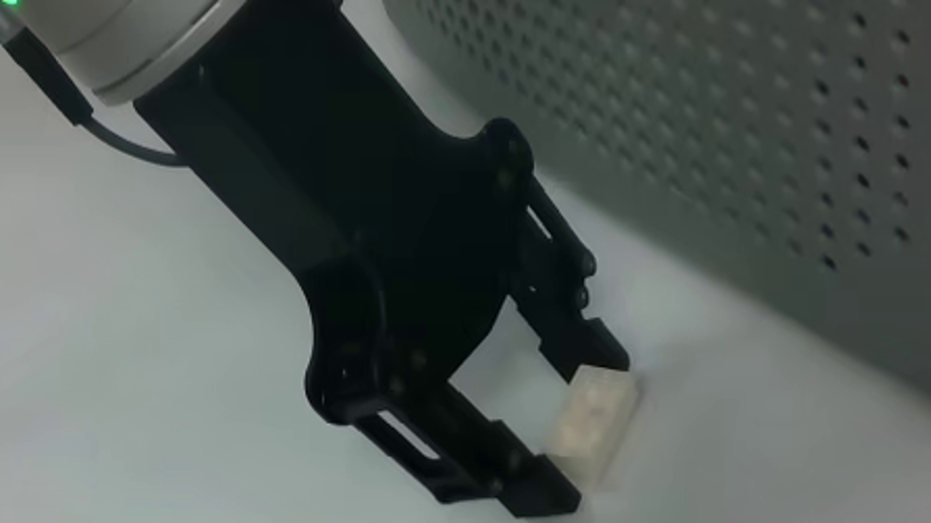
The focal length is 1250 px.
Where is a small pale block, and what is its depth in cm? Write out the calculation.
Pixel: (593, 424)
Endpoints: (559, 412), (624, 440)
Size in the image = sqrt((624 - 559)^2 + (440 - 412)^2) = 71 px
Real size ≈ 1.9 cm
Depth = focal length * real size / size in the image = 1250 * 1.9 / 71 = 33.5 cm
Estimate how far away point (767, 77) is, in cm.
28.0
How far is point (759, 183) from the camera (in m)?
0.309
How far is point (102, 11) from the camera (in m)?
0.231
